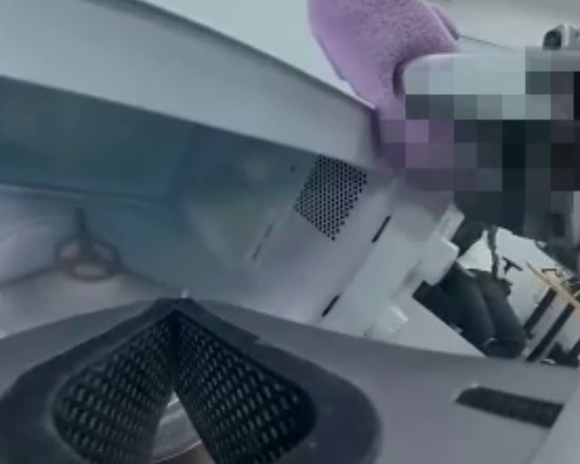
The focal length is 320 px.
Let me know the depth of the spot at pixel (169, 276).
Options: 631 millimetres | 297 millimetres | 1341 millimetres
Answer:
297 millimetres
I need to know: is the spot at pixel (366, 11) nearer the camera than the spot at pixel (211, 324) is?
Options: No | Yes
Answer:
No
Length of the straight line joining the spot at pixel (211, 324) and the spot at pixel (442, 171)?
Options: 141 millimetres | 80 millimetres | 45 millimetres
Answer:
141 millimetres
Which is closer to the camera if you compare the spot at pixel (442, 171) and the spot at pixel (221, 190)?
Options: the spot at pixel (221, 190) | the spot at pixel (442, 171)
Answer:
the spot at pixel (442, 171)
Checking: how far is the spot at pixel (97, 213) from my camera right now?
Options: 53 millimetres | 311 millimetres | 172 millimetres | 95 millimetres
Answer:
311 millimetres
